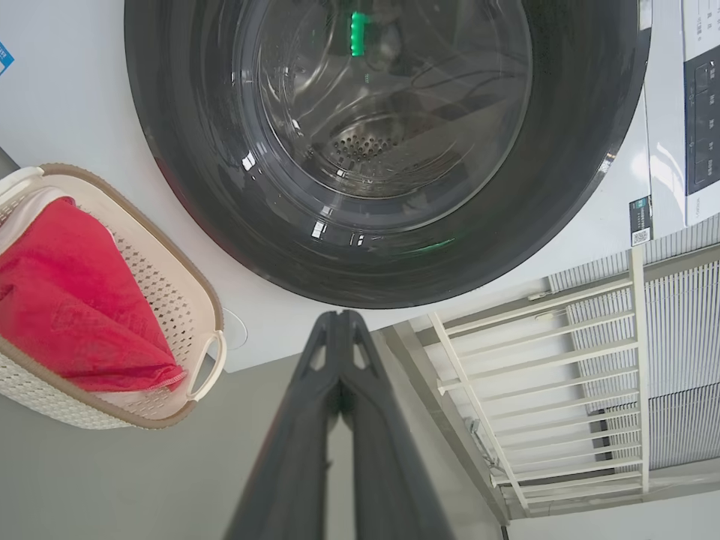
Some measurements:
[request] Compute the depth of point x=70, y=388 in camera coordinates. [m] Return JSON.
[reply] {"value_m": 0.31}
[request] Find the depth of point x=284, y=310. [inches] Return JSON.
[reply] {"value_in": 21}
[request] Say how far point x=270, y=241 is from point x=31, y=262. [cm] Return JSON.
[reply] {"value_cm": 27}
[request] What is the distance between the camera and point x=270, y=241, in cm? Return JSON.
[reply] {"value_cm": 47}
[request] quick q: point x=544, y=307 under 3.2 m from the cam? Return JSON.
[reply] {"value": true}
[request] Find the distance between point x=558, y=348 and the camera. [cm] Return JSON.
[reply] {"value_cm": 171}
